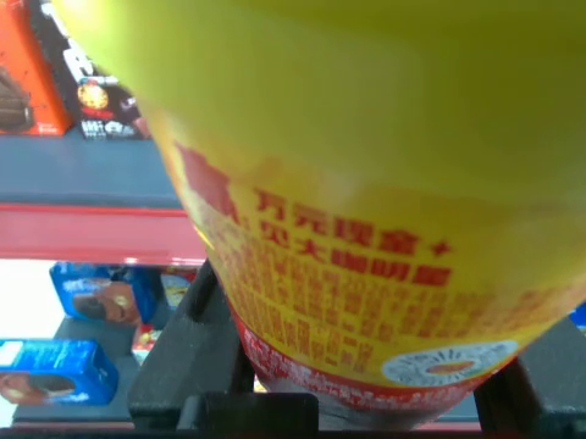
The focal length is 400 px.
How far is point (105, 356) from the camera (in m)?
0.55
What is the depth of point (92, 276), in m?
0.56
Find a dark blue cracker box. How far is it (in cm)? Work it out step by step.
Pixel: (55, 371)
Edges: (48, 339), (48, 403)
Size in the image = 403 - 339 = 64 px
Physical size ≈ 8.8 cm
Depth = focal length · physical size / size in the image = 400 · 8.8 / 64 = 55.0 cm
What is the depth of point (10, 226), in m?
0.27
